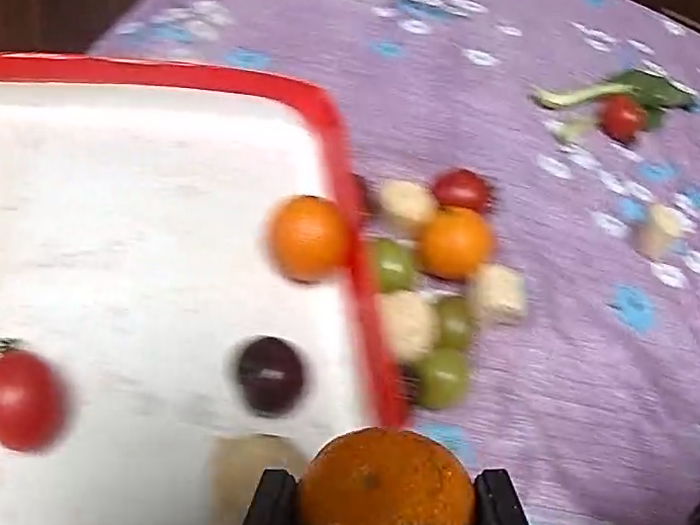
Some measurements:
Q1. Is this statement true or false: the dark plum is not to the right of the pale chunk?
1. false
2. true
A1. 2.

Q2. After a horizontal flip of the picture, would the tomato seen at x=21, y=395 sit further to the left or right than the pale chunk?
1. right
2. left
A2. 1.

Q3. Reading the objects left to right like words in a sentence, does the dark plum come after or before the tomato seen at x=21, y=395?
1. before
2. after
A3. 2.

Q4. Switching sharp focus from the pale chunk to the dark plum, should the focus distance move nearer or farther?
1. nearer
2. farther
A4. 1.

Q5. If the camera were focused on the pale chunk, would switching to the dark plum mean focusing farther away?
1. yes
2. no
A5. 2.

